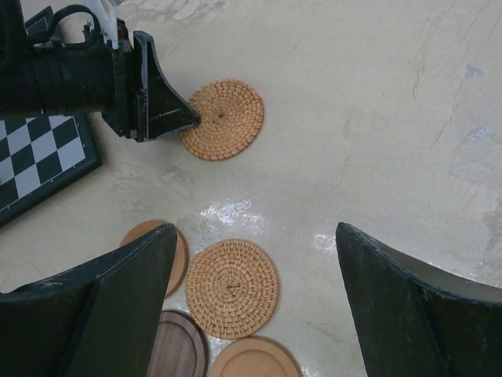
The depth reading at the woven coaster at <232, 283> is 12.3 in.
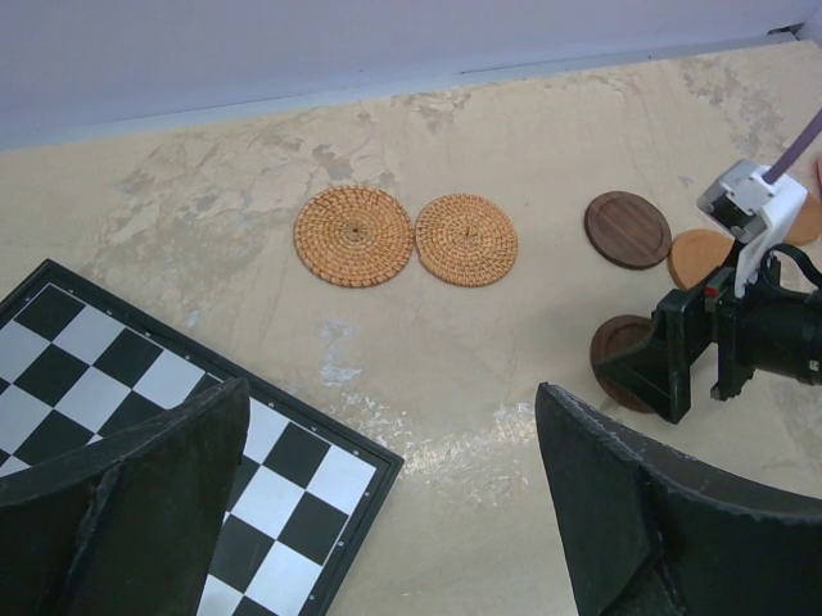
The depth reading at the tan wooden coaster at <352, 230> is 17.7 in.
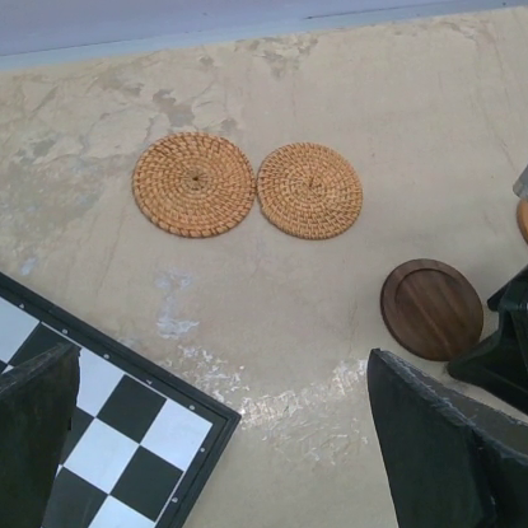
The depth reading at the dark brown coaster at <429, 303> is 16.5 in.
